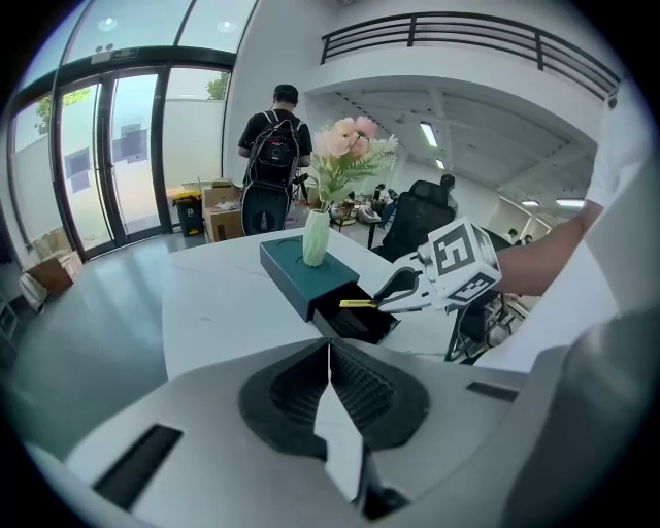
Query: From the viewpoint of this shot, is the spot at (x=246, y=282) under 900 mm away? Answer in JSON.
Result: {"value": true}
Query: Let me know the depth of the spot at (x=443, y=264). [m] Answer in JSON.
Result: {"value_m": 0.168}
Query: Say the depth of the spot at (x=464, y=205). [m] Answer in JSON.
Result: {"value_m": 3.920}
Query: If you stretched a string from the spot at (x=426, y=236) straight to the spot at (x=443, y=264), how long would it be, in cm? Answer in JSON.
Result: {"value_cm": 126.8}
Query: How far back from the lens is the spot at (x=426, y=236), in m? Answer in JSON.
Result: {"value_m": 1.210}
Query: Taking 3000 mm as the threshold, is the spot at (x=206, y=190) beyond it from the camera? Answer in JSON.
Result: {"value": false}
